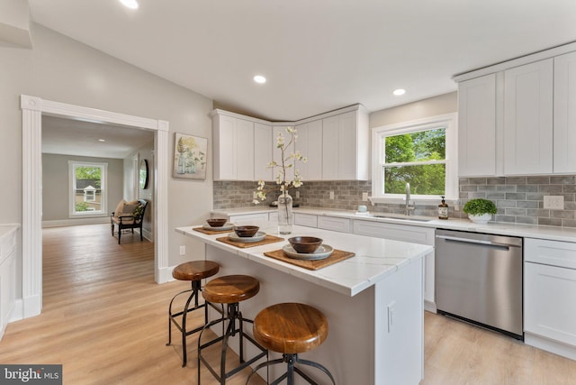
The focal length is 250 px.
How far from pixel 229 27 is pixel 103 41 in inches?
62.6

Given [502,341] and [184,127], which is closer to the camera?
[502,341]

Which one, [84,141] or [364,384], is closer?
[364,384]

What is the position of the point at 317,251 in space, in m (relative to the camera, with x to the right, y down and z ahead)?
(0.16, 0.32, 1.35)

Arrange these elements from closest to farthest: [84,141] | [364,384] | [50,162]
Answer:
[364,384], [84,141], [50,162]

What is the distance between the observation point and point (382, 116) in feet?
11.7

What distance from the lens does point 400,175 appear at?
3457mm

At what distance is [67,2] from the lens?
229 centimetres

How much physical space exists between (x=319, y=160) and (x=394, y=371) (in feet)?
10.0

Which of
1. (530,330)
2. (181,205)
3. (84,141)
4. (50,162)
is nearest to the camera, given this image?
(530,330)

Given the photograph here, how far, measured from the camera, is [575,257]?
179 cm

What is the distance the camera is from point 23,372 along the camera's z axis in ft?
5.55

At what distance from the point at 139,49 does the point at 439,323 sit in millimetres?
4248

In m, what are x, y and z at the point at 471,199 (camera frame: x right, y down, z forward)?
(2.02, 0.08, 2.75)

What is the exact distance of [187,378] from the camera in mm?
1671

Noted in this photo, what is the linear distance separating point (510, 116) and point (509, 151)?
0.32 meters

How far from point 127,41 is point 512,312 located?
4512mm

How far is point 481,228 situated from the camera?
2.20m

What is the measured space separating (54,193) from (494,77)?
11.3 m

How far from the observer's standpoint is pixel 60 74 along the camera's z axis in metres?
2.69

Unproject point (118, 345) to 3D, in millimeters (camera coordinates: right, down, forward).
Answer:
(-1370, 1236, 2012)

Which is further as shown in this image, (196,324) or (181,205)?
(181,205)

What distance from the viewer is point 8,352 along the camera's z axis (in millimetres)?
1904
